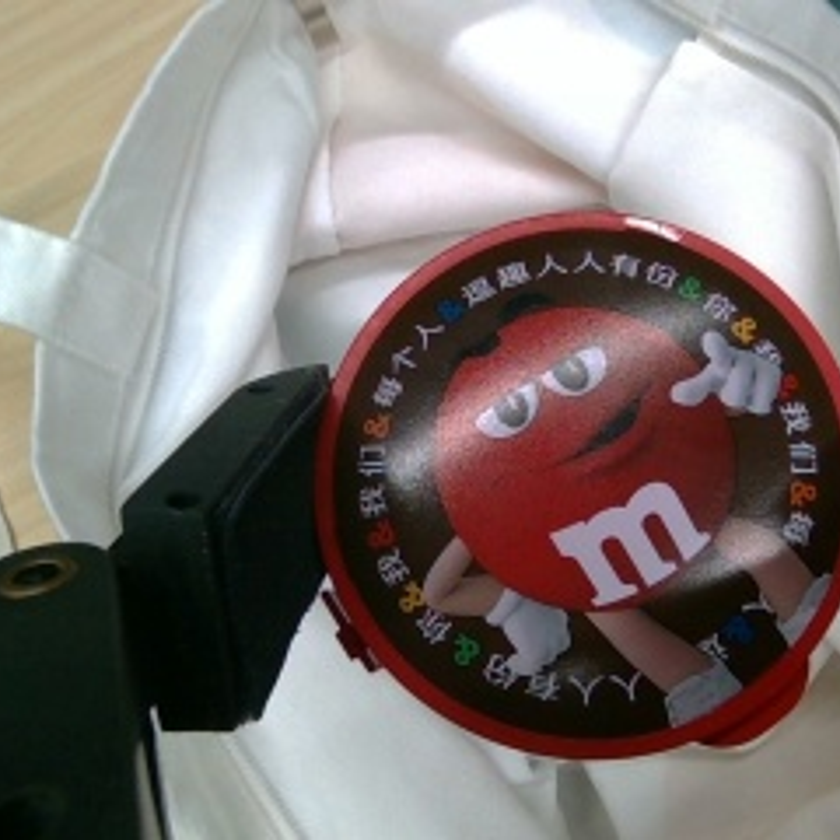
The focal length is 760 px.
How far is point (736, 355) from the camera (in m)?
0.079
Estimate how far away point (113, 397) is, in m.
0.192
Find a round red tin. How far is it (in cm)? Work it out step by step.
Pixel: (586, 481)
Edges: (591, 215), (591, 757)
Apparent size = 757 − 215 = 542 px
Physical size ≈ 5.5 cm
Distance = focal length × physical size ÷ apparent size = 760 × 5.5 ÷ 542 = 7.7 cm
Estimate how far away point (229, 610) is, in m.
0.067
